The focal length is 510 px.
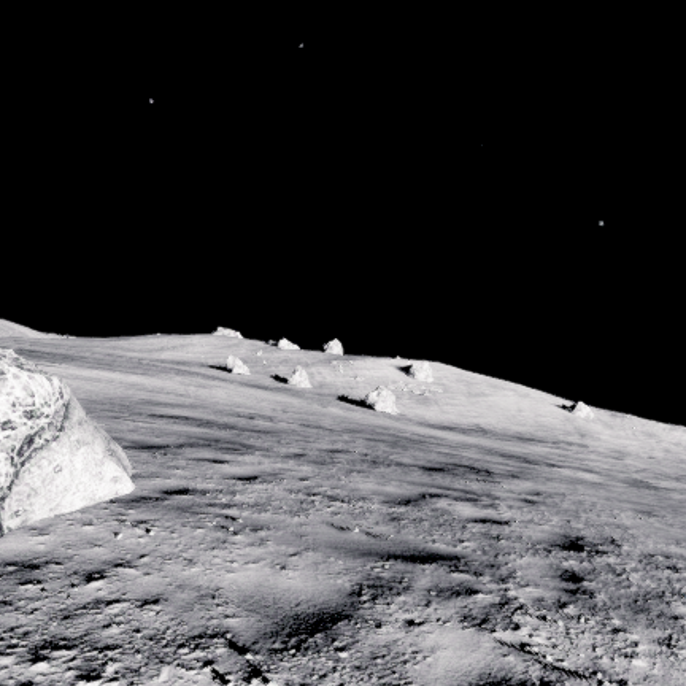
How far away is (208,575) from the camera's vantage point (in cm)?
366

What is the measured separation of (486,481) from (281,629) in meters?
7.51

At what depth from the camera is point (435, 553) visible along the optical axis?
4787 mm

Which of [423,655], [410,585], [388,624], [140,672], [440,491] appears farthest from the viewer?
[440,491]

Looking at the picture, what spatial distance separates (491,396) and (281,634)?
236ft

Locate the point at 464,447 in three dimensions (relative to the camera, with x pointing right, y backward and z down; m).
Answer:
(4.82, -20.15, 4.21)

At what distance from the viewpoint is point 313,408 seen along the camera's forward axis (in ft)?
84.9

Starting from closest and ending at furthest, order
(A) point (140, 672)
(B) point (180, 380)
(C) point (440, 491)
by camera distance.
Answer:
1. (A) point (140, 672)
2. (C) point (440, 491)
3. (B) point (180, 380)

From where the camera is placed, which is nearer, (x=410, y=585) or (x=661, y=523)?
(x=410, y=585)

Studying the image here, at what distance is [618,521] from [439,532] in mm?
4182

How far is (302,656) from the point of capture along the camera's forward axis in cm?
282

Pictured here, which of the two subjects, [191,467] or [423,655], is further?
[191,467]

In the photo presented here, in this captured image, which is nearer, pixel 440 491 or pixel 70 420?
pixel 70 420

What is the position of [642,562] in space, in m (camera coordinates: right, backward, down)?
(3.24, -5.51, 2.40)

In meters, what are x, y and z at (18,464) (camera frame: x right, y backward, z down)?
(-2.11, -3.32, 0.81)

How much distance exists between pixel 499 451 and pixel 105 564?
20410mm

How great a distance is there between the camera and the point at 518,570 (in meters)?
4.59

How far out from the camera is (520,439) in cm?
4382

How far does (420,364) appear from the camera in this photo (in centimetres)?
7352

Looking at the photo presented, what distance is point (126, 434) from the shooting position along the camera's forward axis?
29.3 feet

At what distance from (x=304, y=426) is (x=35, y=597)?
472 inches

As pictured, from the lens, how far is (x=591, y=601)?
405 centimetres

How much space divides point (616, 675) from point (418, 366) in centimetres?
7086
